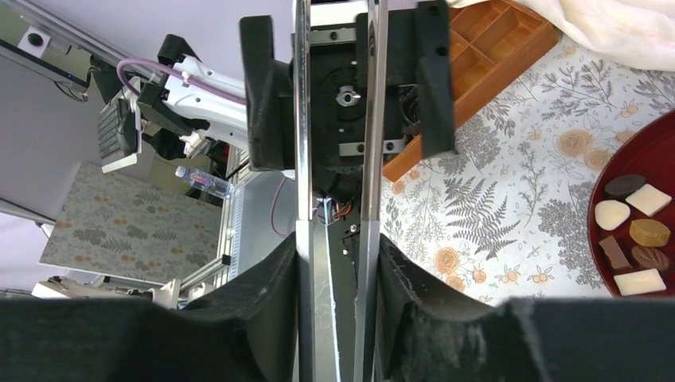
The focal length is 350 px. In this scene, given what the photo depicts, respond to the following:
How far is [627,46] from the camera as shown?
1.350ft

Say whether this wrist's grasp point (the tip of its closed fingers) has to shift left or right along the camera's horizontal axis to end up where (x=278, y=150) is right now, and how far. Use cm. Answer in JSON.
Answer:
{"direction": "left", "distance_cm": 3.7}

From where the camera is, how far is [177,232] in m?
2.26

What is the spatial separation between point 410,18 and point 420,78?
59mm

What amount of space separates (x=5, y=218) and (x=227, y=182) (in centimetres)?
179.0

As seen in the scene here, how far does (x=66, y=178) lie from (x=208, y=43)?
5.989 feet

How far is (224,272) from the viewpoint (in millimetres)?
971

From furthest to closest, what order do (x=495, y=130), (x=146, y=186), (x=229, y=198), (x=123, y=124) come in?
(x=146, y=186), (x=229, y=198), (x=123, y=124), (x=495, y=130)

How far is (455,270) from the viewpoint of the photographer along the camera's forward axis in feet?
1.66

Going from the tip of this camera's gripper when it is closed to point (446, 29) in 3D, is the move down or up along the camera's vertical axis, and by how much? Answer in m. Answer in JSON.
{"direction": "up", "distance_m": 0.122}

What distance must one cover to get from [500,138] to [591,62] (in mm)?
155

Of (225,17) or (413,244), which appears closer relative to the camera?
(413,244)

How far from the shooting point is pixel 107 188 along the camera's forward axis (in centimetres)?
210.7

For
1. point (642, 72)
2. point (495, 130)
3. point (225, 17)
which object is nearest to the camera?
point (642, 72)

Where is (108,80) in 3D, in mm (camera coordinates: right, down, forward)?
(-574, -283, 843)

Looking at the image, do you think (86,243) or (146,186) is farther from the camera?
(146,186)

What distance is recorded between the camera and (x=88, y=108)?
2.27 metres

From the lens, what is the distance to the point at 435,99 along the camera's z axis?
182 millimetres

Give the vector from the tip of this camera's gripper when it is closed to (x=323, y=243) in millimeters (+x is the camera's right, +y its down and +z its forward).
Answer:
(-35, 84, 573)

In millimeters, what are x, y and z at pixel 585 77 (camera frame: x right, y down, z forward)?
(345, -165, 479)

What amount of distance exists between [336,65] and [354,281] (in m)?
0.46

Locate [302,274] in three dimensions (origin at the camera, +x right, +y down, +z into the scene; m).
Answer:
(-0.014, 0.028, 0.121)

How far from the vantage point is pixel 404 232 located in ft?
1.95

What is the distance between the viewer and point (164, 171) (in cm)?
246.1

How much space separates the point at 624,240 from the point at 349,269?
1.348ft

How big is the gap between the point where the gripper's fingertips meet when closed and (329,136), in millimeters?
105

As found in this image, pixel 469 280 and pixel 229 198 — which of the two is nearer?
pixel 469 280
